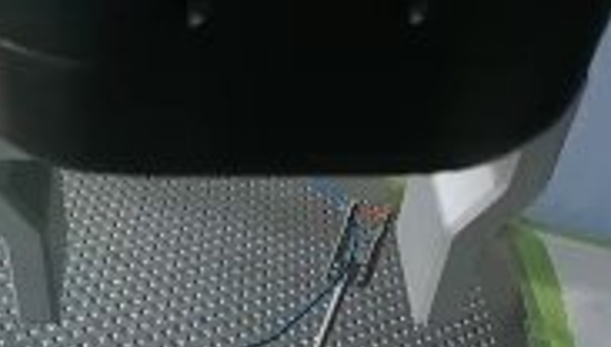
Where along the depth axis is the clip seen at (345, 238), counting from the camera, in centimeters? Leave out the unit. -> 69.9
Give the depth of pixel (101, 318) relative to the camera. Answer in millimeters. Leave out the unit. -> 768
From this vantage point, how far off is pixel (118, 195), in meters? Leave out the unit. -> 0.937
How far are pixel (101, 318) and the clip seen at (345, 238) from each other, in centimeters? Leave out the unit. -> 20.7
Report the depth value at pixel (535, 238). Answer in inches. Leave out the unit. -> 43.7
